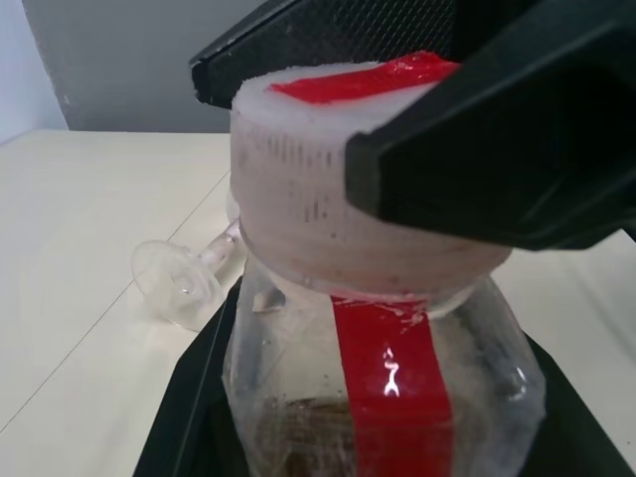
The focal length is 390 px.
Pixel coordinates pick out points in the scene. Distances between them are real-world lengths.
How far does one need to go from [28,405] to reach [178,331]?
8.5cm

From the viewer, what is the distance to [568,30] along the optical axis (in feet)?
0.132

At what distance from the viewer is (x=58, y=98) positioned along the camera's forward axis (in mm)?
697

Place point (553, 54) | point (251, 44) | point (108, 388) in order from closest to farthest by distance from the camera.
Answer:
point (553, 54) → point (251, 44) → point (108, 388)

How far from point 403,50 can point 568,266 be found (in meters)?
0.282

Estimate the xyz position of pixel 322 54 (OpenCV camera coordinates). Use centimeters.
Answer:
(0.1, -3.5, 7.3)

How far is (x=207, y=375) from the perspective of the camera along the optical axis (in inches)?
2.41

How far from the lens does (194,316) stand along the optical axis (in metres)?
0.259

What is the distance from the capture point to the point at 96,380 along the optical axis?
22.3cm

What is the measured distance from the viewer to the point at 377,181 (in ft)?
0.178

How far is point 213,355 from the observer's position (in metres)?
0.065

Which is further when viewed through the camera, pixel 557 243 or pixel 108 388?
pixel 108 388

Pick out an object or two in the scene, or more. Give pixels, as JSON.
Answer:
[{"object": "bottle", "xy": [383, 397]}]

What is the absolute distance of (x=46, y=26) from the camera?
0.627 meters

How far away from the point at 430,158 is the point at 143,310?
0.862 feet

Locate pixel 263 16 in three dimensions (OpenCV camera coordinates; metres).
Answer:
(-0.010, -0.039, 0.068)

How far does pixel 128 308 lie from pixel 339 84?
10.20 inches
